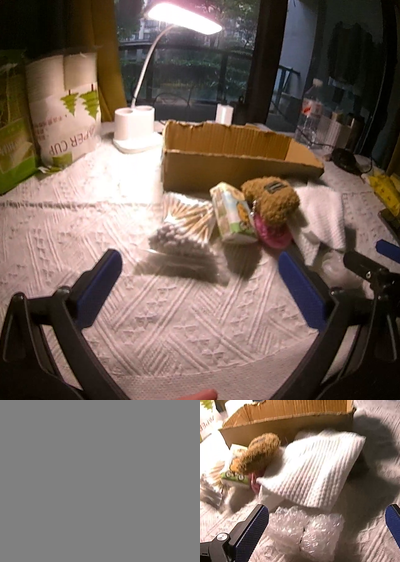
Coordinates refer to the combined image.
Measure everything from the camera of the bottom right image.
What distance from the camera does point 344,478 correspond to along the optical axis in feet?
0.532

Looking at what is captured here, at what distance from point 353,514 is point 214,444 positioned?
391 millimetres

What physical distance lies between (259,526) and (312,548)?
0.049 m

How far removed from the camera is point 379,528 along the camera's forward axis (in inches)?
5.68

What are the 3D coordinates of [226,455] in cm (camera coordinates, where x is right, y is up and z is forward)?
(-16.9, 5.3, 31.8)

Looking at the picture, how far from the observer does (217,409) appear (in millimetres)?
548

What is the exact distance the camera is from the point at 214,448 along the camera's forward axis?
358 millimetres

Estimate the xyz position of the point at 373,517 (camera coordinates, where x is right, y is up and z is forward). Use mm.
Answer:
(80, -43, 155)

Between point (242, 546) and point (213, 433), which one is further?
point (213, 433)

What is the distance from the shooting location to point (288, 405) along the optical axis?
0.327m

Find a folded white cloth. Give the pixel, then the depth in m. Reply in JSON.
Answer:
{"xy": [314, 465], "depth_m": 0.181}

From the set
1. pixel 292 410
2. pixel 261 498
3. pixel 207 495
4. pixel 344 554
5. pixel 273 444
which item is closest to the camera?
pixel 344 554

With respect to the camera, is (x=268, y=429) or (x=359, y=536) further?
(x=268, y=429)

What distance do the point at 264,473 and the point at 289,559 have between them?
0.107 meters

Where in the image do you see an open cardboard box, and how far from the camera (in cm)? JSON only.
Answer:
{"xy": [289, 419], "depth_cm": 21.6}

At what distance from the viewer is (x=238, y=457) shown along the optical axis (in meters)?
0.223

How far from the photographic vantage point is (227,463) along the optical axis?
0.215m

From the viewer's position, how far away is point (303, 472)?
17.6 centimetres

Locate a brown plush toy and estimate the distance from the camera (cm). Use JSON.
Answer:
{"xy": [259, 453], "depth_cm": 18.0}

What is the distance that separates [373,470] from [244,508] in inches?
7.58
